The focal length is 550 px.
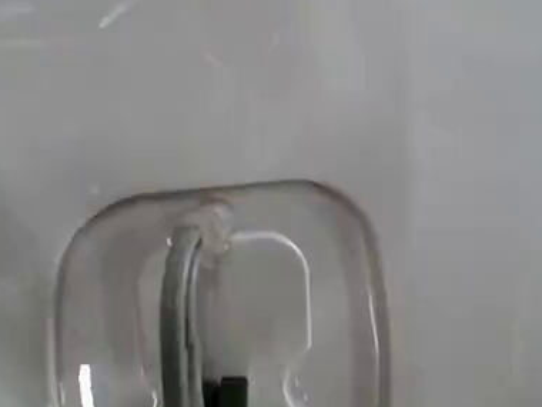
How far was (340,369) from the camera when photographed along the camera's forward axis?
0.169 m

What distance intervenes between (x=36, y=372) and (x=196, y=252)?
0.052 m

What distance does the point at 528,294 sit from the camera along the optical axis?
0.619 ft

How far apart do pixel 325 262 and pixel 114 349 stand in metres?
0.063

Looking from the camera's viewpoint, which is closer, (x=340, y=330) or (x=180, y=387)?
(x=180, y=387)

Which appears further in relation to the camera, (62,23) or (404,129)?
(404,129)

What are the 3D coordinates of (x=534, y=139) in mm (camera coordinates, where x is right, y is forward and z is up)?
(83, 177, 20)

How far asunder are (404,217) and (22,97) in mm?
110

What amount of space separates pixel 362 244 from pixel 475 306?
0.049 metres

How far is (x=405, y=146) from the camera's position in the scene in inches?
6.44

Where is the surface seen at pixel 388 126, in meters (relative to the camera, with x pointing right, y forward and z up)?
(0.034, 0.160, 0.022)

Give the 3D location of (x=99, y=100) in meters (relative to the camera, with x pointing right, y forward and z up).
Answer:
(-0.043, 0.135, 0.025)

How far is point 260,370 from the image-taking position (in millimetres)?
160

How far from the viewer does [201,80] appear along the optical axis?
0.462 feet

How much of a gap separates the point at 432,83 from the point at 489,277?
66 millimetres

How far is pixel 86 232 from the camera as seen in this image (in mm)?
140

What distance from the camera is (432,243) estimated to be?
17.2 cm

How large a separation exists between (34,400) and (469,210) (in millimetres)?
138

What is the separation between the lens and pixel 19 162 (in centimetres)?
13.3

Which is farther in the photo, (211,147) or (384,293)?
(384,293)

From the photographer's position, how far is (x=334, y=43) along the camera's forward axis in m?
0.152
